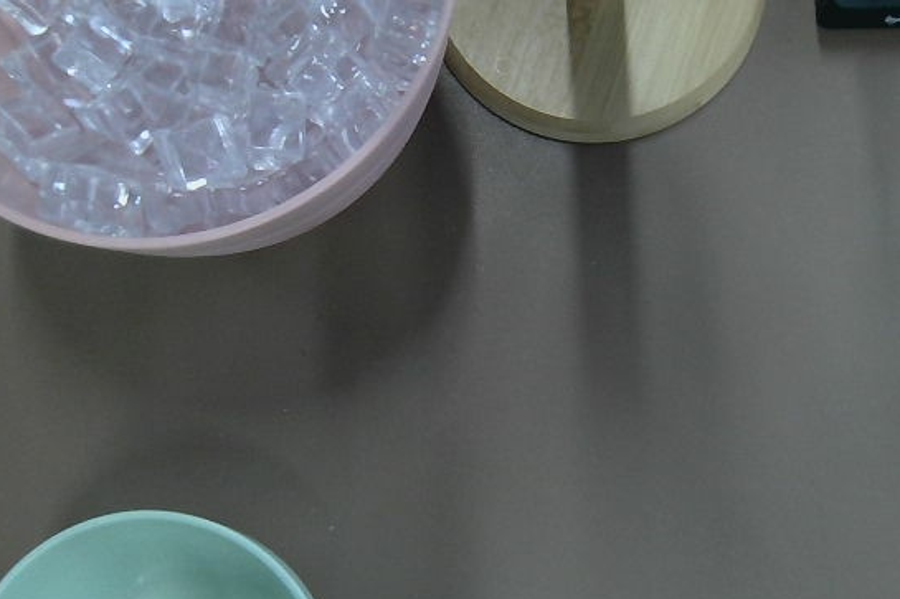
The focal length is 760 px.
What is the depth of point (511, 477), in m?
0.326
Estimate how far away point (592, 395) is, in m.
0.328
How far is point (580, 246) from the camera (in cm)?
33.4
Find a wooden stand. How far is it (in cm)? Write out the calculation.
Pixel: (573, 70)
Edges: (451, 70), (735, 70)
Size in the image = 735 - 451 = 284 px
True size ≈ 12.4 cm
Depth = focal length * true size / size in the image = 760 * 12.4 / 284 = 33.2 cm
